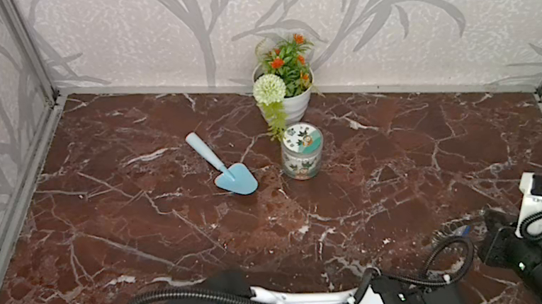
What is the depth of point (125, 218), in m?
1.022
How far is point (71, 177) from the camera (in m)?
1.091
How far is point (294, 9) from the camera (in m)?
1.120
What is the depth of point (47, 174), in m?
1.095
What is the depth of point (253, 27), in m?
1.161
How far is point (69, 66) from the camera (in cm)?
123.4
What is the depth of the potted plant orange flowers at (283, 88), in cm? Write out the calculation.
Actual size ≈ 19.0 cm
Edges: (283, 42), (283, 133)
Apparent size = 133 - 42 = 91 px
Focal length ≈ 520 px
Distance = focal length · actual size / apparent size = 520 · 19.0 / 91 = 108.6 cm
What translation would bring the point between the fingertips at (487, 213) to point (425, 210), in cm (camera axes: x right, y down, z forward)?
-3.5, 2.6, 21.8
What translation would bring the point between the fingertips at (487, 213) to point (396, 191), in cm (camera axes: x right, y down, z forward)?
-8.5, -0.9, 24.8
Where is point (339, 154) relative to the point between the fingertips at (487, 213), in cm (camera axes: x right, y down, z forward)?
-19.4, -8.2, 30.7
